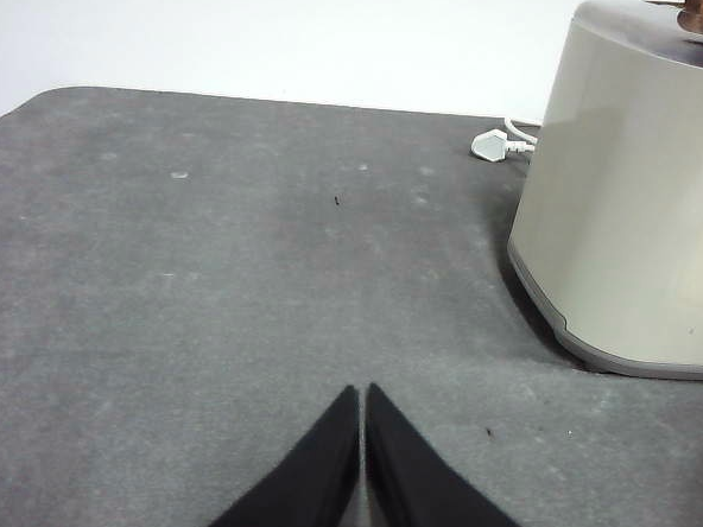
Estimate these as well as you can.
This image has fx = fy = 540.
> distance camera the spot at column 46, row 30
roughly 64.4 centimetres
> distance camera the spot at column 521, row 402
roughly 28.8 centimetres
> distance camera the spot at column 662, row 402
roughly 29.7 centimetres
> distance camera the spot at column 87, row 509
roughly 22.0 centimetres
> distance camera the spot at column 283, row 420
roughly 26.6 centimetres
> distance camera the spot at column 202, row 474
roughly 23.8 centimetres
